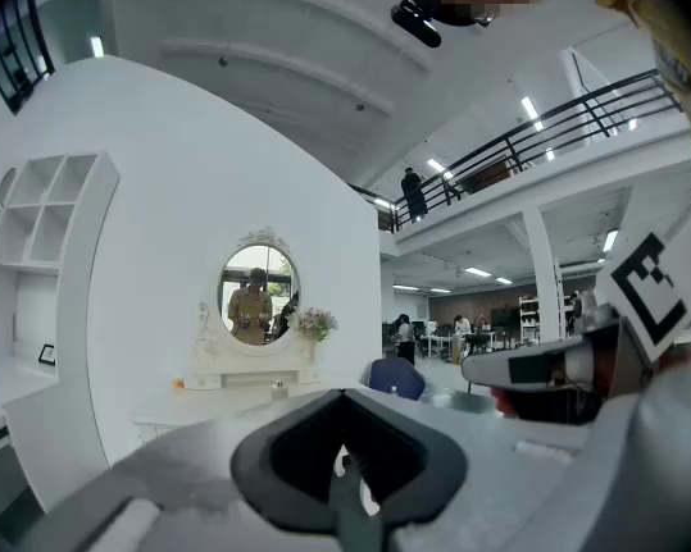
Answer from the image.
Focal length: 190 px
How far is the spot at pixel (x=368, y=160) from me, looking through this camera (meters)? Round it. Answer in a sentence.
The distance between the lens and the spot at pixel (x=368, y=160) is 4.43 meters.

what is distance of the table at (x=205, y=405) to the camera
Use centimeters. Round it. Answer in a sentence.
In this image, the depth of the table at (x=205, y=405) is roughly 53 centimeters.

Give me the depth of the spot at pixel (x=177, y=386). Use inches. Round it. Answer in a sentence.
Measured from the camera, the spot at pixel (x=177, y=386) is 24 inches away.

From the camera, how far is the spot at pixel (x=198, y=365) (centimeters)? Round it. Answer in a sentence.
The distance from the camera to the spot at pixel (x=198, y=365) is 74 centimeters.

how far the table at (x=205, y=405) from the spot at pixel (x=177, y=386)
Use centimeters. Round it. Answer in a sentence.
The distance separating the table at (x=205, y=405) and the spot at pixel (x=177, y=386) is roughly 26 centimeters.

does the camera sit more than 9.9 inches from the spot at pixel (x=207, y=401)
yes

